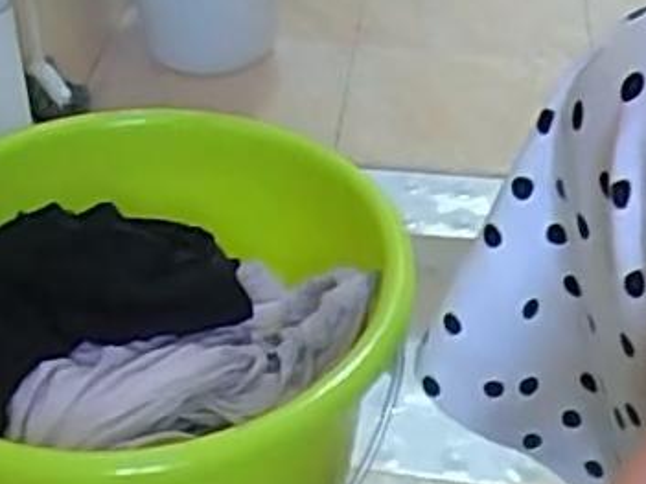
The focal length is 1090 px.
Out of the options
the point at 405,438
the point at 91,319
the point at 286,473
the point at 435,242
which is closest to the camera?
the point at 286,473

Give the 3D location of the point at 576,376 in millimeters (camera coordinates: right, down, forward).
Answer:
(132, 70, 578)

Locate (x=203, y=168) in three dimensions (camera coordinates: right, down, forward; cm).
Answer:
(-8.1, -5.0, 73.4)

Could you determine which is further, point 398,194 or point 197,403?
point 398,194

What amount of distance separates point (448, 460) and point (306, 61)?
610 millimetres

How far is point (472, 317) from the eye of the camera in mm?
551

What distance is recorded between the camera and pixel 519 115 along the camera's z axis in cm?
128.0

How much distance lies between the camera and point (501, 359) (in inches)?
22.31

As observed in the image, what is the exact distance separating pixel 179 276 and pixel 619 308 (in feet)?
0.812

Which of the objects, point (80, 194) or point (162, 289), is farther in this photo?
point (80, 194)

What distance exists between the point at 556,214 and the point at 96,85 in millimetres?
861

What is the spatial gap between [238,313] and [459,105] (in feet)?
2.153

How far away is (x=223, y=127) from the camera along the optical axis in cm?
72.0

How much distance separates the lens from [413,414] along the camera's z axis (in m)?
0.860

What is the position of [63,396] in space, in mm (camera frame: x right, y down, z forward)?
(-139, 83, 574)

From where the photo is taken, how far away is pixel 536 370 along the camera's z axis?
22.63 inches

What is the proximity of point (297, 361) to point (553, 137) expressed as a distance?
0.216m

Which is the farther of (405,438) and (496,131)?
(496,131)

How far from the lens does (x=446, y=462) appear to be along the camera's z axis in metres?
0.884

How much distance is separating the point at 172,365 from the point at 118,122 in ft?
0.668

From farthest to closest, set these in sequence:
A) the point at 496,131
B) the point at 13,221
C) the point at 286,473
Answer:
the point at 496,131 → the point at 13,221 → the point at 286,473

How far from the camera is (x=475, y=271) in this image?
537 mm

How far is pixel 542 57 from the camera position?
128.7 centimetres
